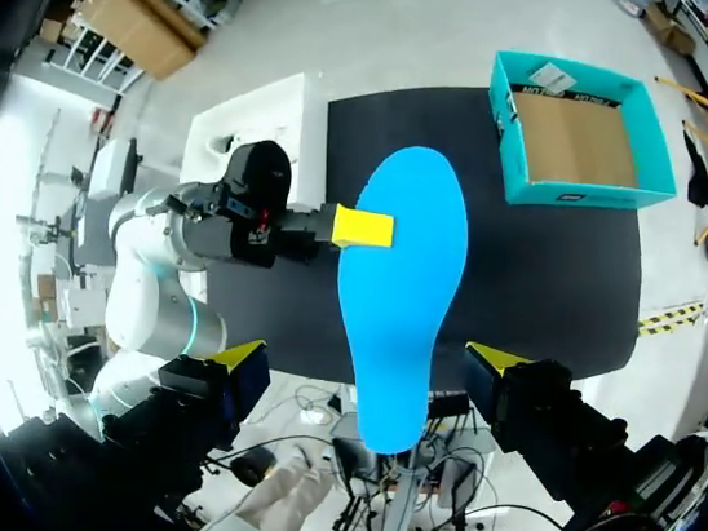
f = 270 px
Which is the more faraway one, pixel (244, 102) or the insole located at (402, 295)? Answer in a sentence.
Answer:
Between pixel (244, 102) and the insole located at (402, 295), the object deeper in the scene is pixel (244, 102).
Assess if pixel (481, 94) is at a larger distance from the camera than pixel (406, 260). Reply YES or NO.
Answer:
YES.
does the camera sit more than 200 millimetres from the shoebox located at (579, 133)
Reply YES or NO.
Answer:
YES.
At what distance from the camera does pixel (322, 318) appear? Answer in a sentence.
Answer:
The z-distance from the camera to pixel (322, 318) is 631 millimetres.
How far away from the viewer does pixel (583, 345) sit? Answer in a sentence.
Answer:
The camera sees pixel (583, 345) at a depth of 442 millimetres.
